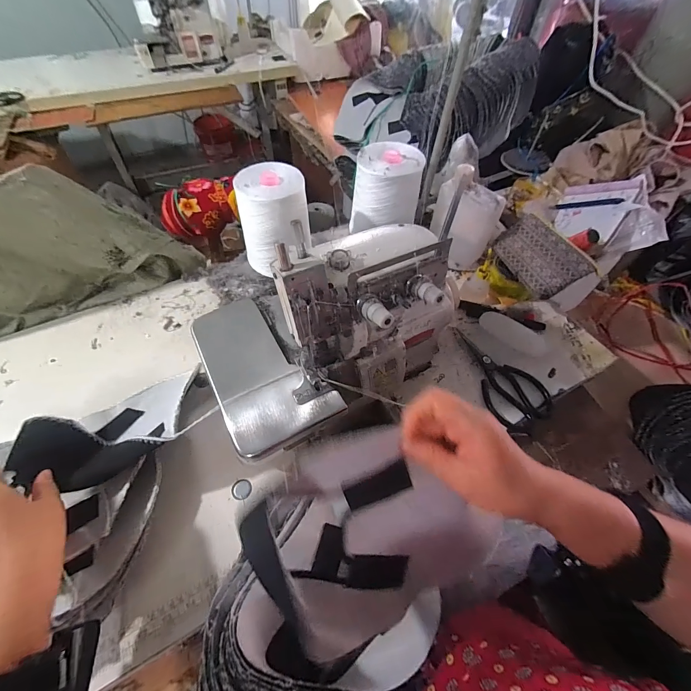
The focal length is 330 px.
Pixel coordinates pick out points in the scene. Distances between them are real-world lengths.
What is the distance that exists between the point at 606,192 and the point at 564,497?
2.015 feet

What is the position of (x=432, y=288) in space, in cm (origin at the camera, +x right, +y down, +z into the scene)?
(9.4, -6.1, 35.3)

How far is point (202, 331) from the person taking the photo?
0.430 metres

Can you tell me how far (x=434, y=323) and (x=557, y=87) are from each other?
0.862 metres

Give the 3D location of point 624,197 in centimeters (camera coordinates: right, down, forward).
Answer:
(49.7, -26.4, 58.3)

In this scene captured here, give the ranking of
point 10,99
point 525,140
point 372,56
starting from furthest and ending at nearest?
point 372,56
point 10,99
point 525,140

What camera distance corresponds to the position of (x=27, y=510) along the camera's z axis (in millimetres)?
309

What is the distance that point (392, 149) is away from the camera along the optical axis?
58.5 cm

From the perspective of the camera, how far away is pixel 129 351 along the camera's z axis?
1.766 feet

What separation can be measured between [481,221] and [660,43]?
682 millimetres

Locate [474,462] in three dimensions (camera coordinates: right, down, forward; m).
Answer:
(0.100, 0.091, 0.254)

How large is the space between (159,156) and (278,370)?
8.636 feet

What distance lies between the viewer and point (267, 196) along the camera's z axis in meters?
0.498

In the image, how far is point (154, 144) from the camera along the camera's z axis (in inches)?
85.57

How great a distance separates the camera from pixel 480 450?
250mm

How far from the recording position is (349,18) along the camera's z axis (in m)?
1.291

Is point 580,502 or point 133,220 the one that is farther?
point 133,220

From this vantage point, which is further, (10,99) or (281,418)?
(10,99)

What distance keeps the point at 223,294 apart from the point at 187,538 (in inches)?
15.32

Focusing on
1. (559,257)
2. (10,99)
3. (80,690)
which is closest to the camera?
(80,690)

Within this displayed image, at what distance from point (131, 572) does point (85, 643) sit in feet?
0.232

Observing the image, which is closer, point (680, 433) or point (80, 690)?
point (80, 690)

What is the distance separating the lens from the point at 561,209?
0.682 meters
